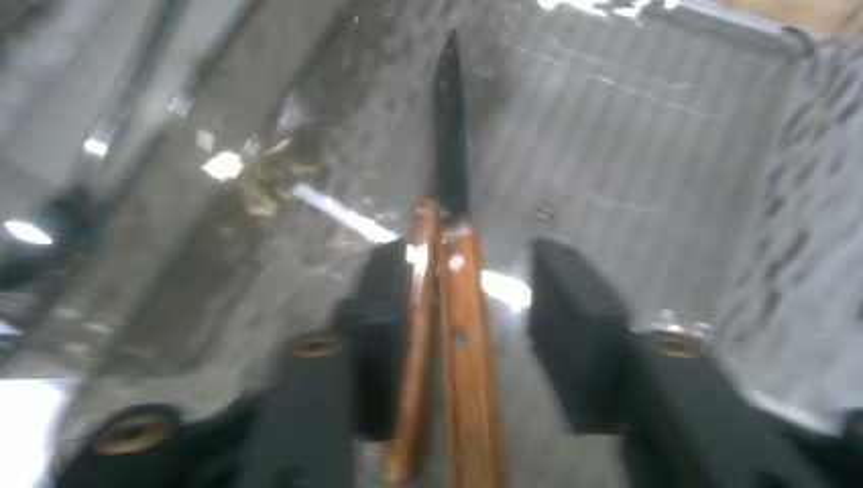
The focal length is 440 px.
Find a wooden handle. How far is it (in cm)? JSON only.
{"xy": [477, 468], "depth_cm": 8.8}
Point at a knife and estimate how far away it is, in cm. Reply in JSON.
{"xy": [475, 436], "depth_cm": 8.8}
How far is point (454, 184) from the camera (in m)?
0.175
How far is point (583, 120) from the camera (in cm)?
19.6
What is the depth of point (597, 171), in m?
0.188
